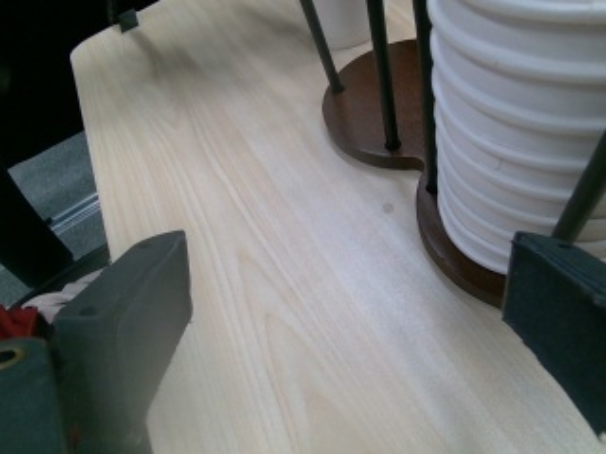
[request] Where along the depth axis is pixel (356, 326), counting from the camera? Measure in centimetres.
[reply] approx. 18.4 centimetres
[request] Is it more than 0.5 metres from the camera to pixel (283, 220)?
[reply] nope
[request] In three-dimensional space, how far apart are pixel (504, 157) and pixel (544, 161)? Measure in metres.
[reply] approx. 0.011 metres
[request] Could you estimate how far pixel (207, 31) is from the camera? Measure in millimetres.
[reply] approx. 388 millimetres
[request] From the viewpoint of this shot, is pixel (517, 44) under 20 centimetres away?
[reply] yep
